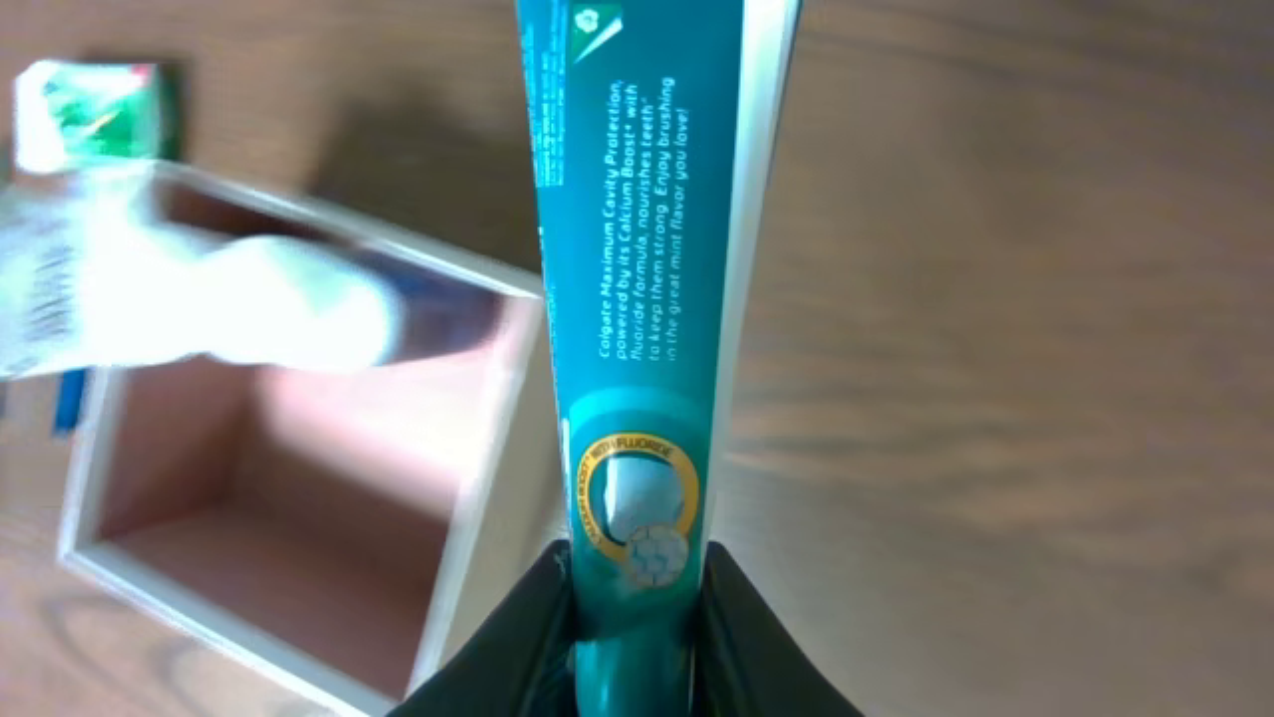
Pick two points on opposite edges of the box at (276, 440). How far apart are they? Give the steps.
Real size ≈ 21.6 cm
Endpoints: (93, 389), (550, 518)
Size in the image = √((550 − 93)² + (518 − 389)²) = 475 px
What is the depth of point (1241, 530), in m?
0.261
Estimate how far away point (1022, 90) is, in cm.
27.0
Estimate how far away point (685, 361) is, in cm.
6.5
